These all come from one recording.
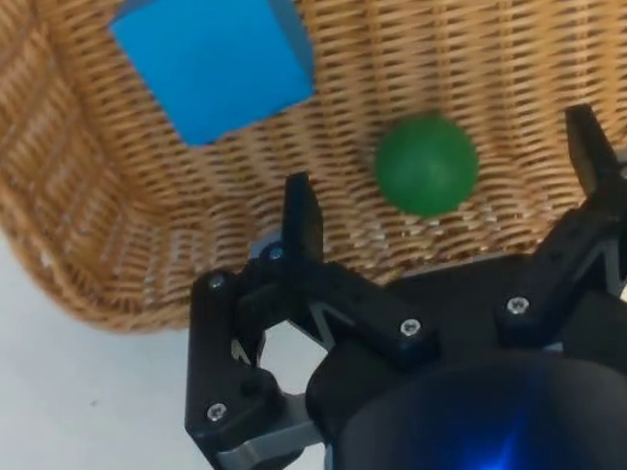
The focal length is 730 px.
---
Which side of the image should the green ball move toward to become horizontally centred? left
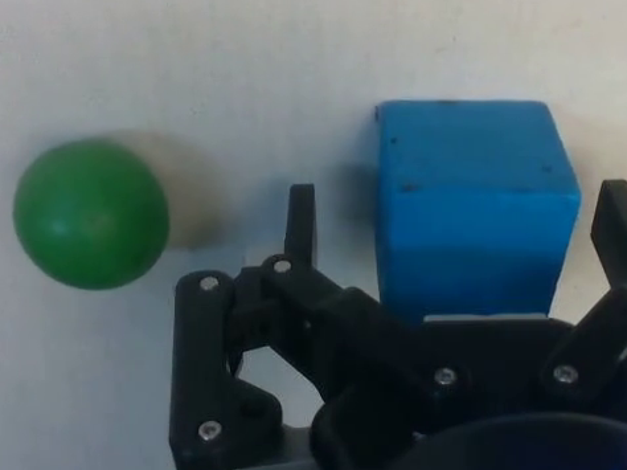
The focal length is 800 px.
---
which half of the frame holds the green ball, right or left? left
